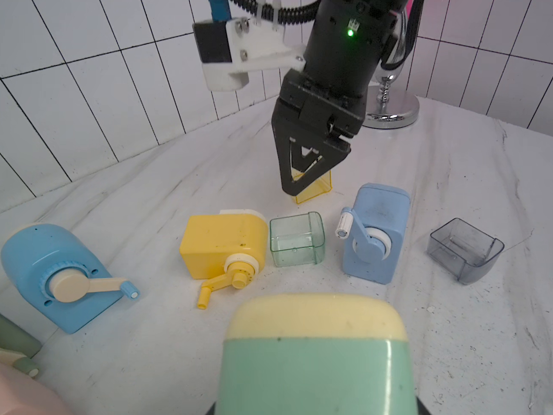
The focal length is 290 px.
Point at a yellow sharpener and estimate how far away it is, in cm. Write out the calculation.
Position in the image: (224, 241)
Opposite edges: (186, 266), (267, 239)
Size in pixels = sqrt((267 - 186)^2 + (266 - 239)^2) = 85 px
Real size ≈ 8.7 cm
Distance = focal length * real size / size in pixels = 290 * 8.7 / 85 = 29.7 cm
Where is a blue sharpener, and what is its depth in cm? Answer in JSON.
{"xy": [372, 225], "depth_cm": 25.6}
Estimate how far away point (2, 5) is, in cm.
34.8
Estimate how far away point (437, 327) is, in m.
0.275
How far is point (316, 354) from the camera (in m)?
0.069
